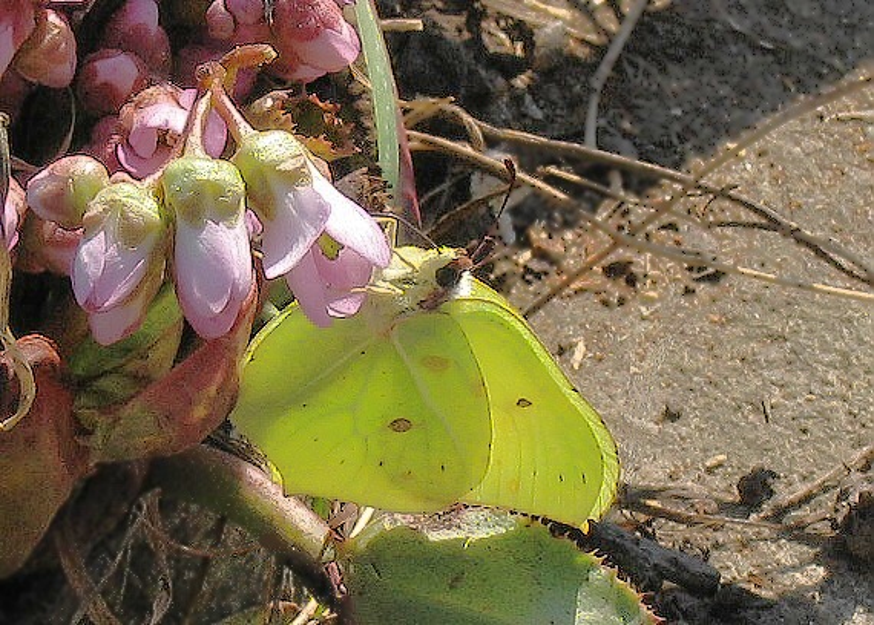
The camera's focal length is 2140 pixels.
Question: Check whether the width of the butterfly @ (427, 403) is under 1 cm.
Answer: no

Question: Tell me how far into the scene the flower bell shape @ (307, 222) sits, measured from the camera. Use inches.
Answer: about 8.1 in

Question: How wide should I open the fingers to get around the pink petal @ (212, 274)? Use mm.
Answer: about 7 mm

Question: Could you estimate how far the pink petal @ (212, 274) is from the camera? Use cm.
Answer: about 20.0 cm

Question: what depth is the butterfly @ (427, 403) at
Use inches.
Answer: about 9.8 in

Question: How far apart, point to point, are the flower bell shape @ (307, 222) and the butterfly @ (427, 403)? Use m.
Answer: about 0.050 m

